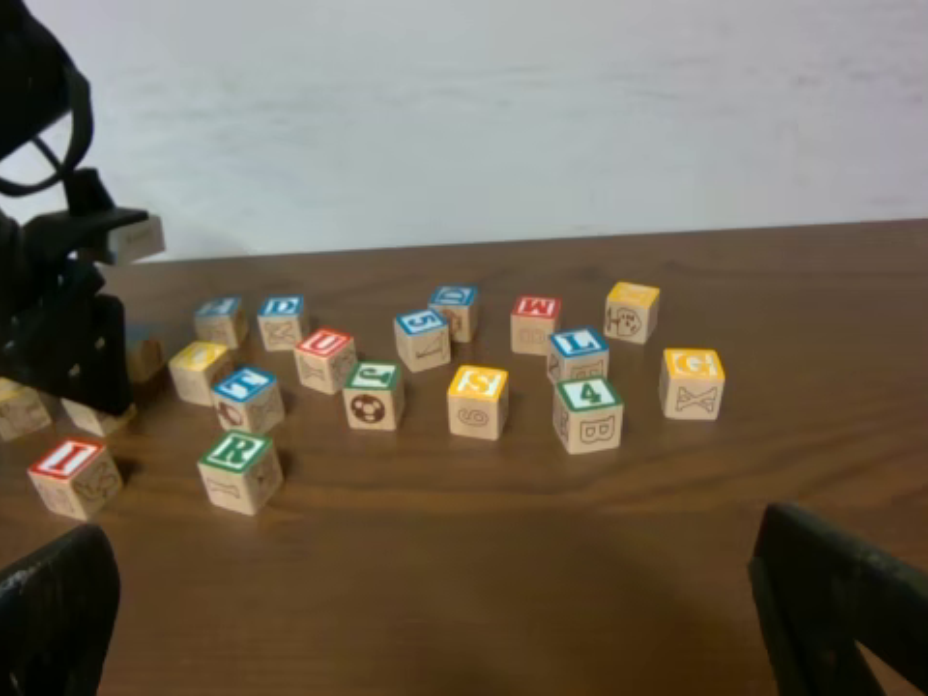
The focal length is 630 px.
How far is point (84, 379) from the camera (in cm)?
35.6
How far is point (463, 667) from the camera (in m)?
0.251
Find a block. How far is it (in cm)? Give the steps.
Pixel: (240, 466)
Edges: (212, 502), (271, 443)
Span in pixels = √((271 − 212)² + (502 − 443)²) = 83 px
True span ≈ 4.6 cm
Distance = focal length × true span / span in pixels = 630 × 4.6 / 83 = 34.9 cm
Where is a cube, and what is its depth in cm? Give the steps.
Pixel: (691, 376)
Edges: (692, 348), (692, 418)
Span in pixels = 418 − 348 = 70 px
True span ≈ 4.1 cm
Distance = focal length × true span / span in pixels = 630 × 4.1 / 70 = 36.9 cm
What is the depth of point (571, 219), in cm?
60.0
